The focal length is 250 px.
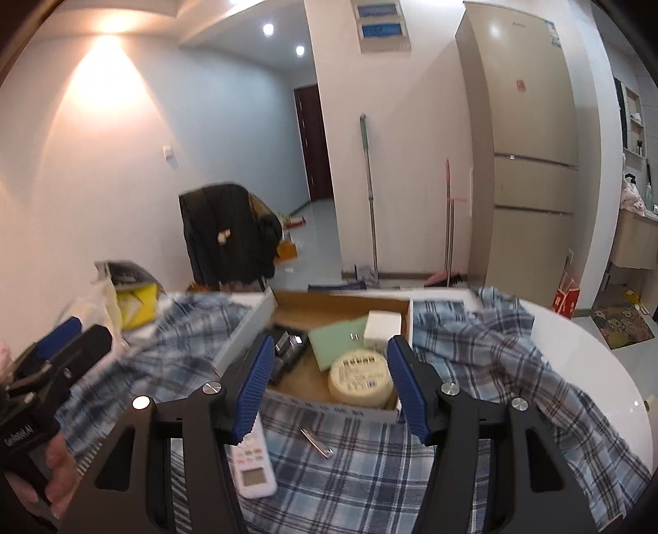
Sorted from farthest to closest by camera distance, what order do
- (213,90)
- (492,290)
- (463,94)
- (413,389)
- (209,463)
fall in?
1. (213,90)
2. (463,94)
3. (492,290)
4. (413,389)
5. (209,463)

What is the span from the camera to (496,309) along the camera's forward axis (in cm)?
32.9

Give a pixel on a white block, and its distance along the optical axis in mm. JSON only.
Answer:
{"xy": [382, 325], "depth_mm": 315}

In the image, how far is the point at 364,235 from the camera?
68.59 inches

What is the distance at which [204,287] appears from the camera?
1.713m

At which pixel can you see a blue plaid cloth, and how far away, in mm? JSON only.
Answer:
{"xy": [473, 349], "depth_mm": 275}

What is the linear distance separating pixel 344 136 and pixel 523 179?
1.100m

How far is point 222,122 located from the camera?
215.3 cm

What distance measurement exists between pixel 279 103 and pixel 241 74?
1.006 metres

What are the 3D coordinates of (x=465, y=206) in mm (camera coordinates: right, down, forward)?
(886, -437, 1412)

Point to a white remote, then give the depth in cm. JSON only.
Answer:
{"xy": [253, 464], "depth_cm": 19.5}

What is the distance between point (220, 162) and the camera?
2.230 meters

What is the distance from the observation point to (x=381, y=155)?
1.446 metres

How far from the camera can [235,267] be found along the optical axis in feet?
4.884

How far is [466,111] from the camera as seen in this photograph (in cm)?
112.3

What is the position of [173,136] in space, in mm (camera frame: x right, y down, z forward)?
(-1297, -1161, 1603)

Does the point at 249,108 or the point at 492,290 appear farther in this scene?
the point at 249,108

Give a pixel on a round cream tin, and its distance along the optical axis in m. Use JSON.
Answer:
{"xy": [359, 375], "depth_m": 0.252}

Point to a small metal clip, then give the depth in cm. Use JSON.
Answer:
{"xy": [316, 444], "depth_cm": 22.9}

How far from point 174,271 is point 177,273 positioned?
0.095ft

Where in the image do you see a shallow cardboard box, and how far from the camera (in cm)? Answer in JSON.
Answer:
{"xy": [287, 302], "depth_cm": 43.4}

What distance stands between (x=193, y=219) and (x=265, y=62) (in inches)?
114.79

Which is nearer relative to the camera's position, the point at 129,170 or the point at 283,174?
the point at 129,170
